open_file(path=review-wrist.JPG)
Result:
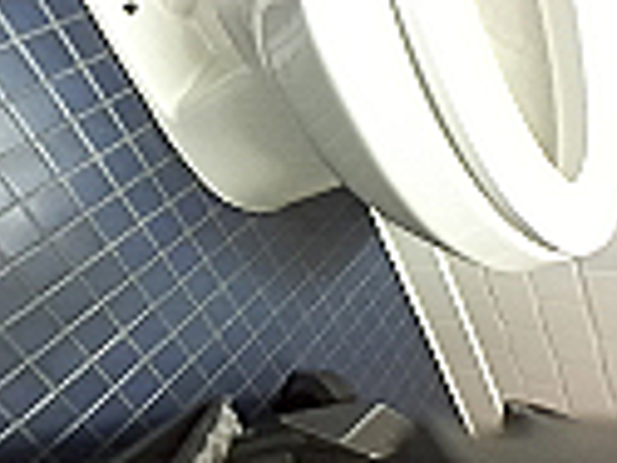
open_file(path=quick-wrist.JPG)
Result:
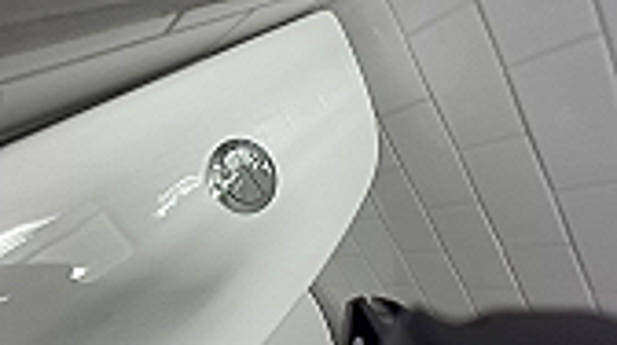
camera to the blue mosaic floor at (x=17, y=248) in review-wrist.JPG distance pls 50.5 cm
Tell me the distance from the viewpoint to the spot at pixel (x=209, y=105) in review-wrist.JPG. 56.2 cm
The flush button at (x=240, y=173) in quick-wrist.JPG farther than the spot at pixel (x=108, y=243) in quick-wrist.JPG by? 6.5 cm
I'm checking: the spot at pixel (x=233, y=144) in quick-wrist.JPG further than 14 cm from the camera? yes
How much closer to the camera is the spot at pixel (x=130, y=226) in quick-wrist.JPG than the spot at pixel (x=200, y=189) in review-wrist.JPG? 48.5 cm
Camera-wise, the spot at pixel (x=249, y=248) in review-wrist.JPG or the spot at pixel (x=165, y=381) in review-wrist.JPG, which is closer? the spot at pixel (x=165, y=381) in review-wrist.JPG
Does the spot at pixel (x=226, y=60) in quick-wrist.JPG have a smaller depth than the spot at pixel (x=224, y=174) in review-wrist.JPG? yes
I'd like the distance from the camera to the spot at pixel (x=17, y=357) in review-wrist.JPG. 50.0 cm
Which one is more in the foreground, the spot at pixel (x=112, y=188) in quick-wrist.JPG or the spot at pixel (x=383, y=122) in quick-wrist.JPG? the spot at pixel (x=112, y=188) in quick-wrist.JPG
